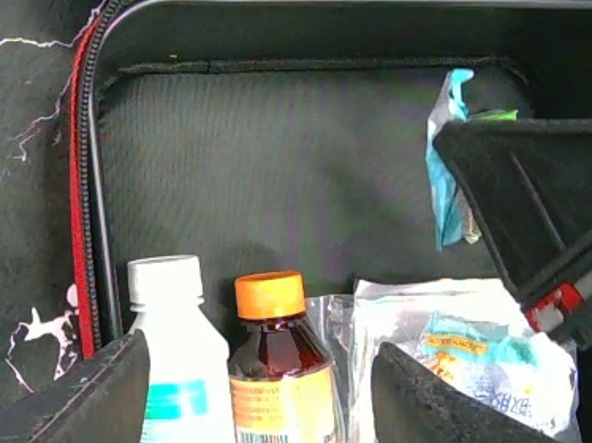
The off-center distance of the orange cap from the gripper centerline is 0.004 metres to the right.
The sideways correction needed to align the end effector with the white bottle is 0.031 metres to the left.
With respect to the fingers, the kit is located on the left.
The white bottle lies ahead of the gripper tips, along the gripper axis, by 0.032 metres.
